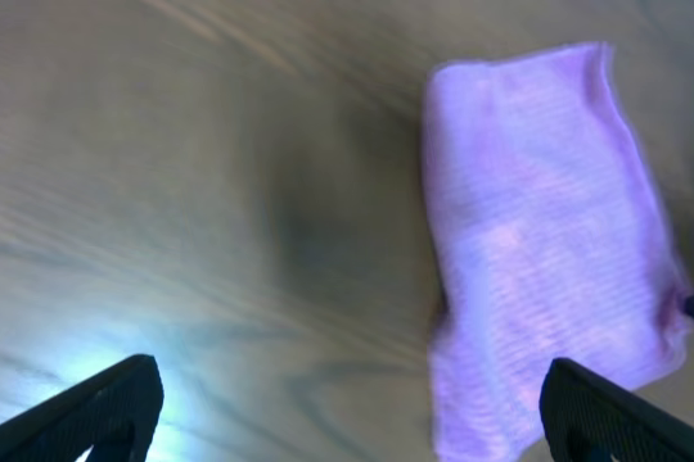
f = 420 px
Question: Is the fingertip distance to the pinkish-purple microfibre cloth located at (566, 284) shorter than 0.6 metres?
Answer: Yep.

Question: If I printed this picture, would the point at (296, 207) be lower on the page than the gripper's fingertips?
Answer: Nope.

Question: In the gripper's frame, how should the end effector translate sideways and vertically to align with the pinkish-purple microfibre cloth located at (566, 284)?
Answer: Right 0.188 metres, down 0.126 metres.

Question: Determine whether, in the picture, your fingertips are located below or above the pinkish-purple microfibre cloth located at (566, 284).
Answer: Below.

